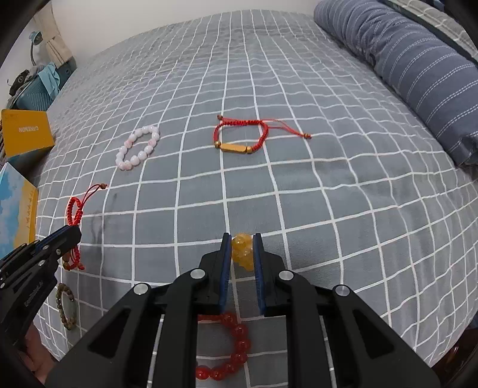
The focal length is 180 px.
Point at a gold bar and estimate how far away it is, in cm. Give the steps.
Location: (228, 147)
Edges: (220, 146), (246, 149)
Span in the image = sqrt((246 - 220)^2 + (149 - 146)^2) = 26 px
Real span ≈ 3.0 cm
Distance from the camera = focal length * real span / span in the image = 180 * 3.0 / 26 = 20.8 cm
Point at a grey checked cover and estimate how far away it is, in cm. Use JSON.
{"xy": [367, 205], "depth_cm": 16.4}
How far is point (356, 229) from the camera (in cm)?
15.4
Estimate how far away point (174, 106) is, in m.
0.270
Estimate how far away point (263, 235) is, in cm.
15.9
